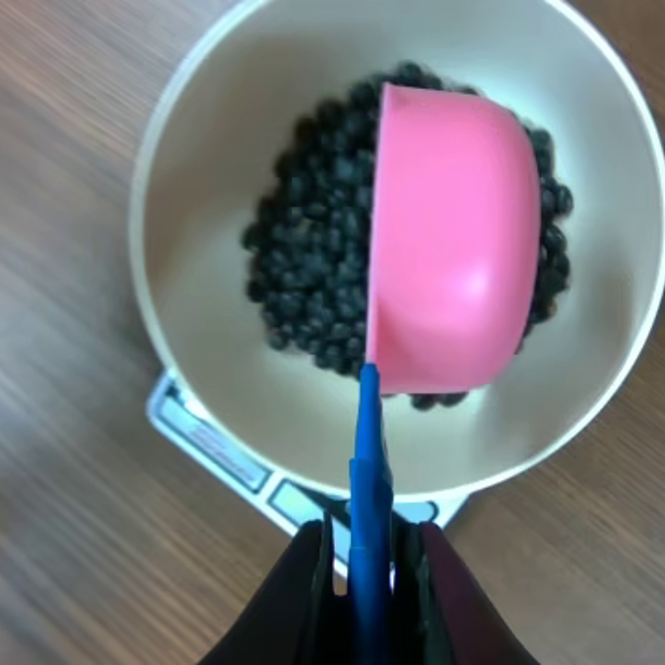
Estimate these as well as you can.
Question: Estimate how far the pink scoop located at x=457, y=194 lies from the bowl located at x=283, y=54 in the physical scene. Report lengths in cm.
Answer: around 10.2 cm

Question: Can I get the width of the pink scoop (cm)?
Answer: around 4.3 cm

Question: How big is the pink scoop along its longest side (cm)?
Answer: around 7.8 cm

